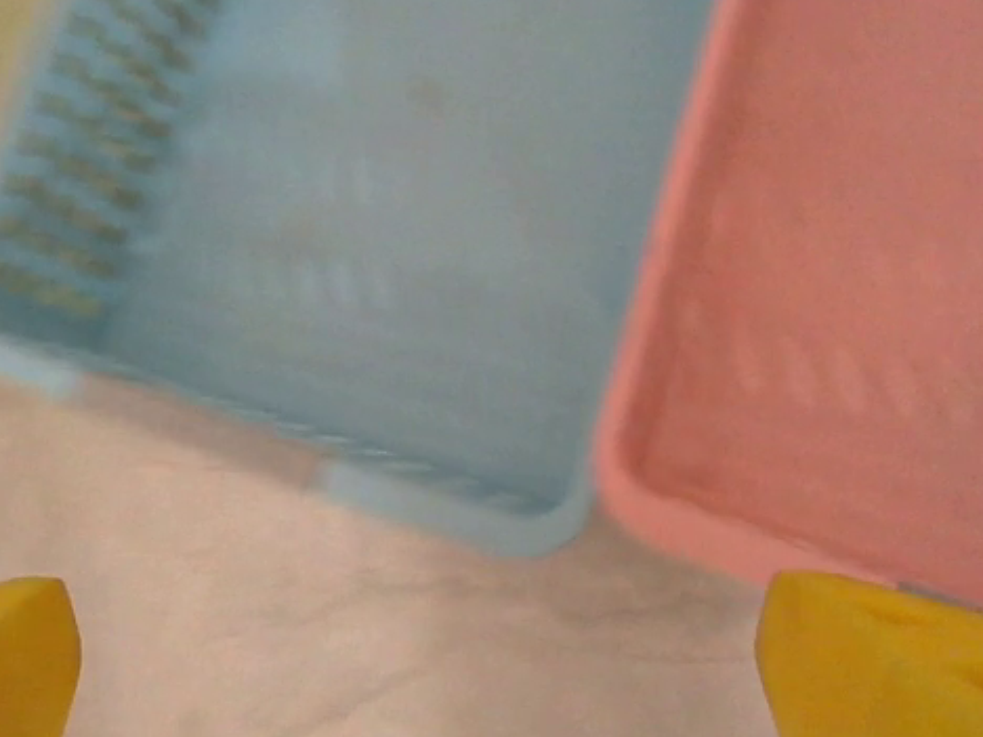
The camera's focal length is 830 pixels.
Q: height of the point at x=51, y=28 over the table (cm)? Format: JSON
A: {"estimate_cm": 8.3}
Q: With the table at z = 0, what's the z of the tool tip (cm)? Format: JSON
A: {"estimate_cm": 18.3}
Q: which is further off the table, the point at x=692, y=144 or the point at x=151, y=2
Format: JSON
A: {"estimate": "point at x=692, y=144"}
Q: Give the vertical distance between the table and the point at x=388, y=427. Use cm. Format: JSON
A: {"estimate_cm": 0.0}
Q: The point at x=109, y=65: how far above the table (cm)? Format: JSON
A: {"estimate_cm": 5.6}
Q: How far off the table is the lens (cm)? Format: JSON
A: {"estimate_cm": 27.8}
